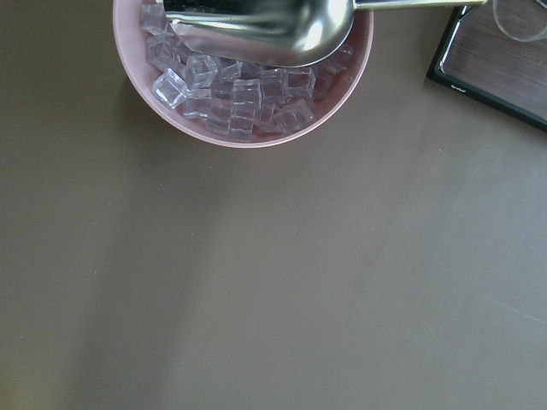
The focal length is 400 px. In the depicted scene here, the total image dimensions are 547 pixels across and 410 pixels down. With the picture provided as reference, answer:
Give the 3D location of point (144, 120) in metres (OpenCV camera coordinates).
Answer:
(-0.130, -0.084, 0.395)

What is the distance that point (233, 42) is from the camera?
313 mm

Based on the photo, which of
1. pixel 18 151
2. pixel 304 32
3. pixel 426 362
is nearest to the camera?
pixel 304 32

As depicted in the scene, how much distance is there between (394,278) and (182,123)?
10.29 inches

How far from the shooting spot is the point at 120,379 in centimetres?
39.4

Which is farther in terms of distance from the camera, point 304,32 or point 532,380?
point 532,380

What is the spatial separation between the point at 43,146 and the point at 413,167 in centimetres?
37.4

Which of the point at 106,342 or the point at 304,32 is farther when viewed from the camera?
the point at 106,342

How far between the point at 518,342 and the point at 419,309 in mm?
115

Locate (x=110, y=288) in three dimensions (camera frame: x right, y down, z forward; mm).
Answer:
(-163, 84, 393)

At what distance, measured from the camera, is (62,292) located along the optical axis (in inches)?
15.37

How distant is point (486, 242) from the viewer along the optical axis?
417 millimetres

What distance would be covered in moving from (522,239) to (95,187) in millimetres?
446

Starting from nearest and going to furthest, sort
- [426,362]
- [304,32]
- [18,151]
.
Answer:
1. [304,32]
2. [18,151]
3. [426,362]

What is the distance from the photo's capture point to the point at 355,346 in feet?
1.338

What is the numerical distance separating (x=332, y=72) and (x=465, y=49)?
0.537 ft

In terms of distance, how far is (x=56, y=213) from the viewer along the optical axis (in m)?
0.390

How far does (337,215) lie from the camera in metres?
0.407

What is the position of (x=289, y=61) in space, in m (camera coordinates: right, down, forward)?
(0.012, -0.113, 0.313)

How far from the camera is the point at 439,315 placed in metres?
0.413

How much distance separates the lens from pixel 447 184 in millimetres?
414

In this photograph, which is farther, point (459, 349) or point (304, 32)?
point (459, 349)

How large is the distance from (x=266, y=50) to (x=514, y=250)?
32.9cm
